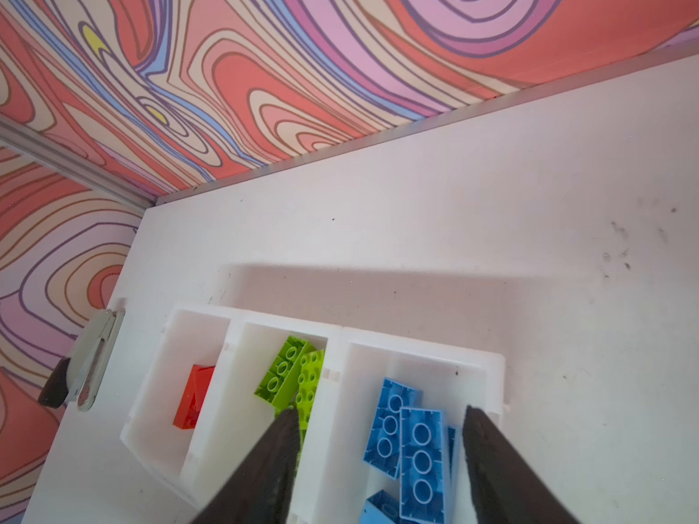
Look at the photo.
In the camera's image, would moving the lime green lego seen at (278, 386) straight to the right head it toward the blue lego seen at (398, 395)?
yes
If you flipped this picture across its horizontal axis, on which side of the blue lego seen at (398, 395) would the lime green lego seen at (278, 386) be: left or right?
left
